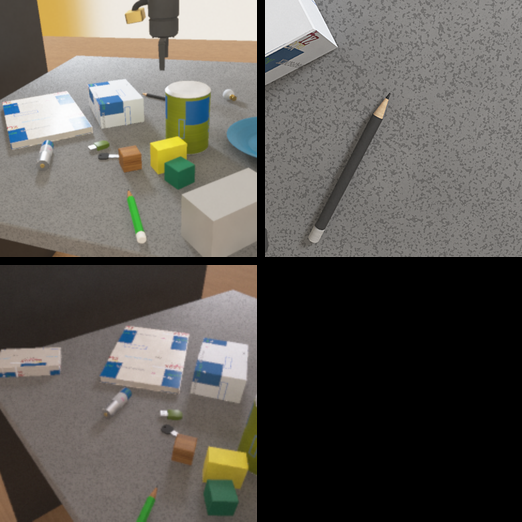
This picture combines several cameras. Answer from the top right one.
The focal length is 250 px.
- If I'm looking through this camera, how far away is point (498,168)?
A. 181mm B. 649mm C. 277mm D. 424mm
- A
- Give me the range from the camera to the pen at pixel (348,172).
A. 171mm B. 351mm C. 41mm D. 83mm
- A
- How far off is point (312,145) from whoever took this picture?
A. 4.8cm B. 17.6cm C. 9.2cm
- B
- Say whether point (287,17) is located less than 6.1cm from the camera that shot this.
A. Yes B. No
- B
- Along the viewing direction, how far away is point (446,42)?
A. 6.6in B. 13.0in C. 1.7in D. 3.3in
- A
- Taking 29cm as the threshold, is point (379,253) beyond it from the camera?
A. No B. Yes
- A
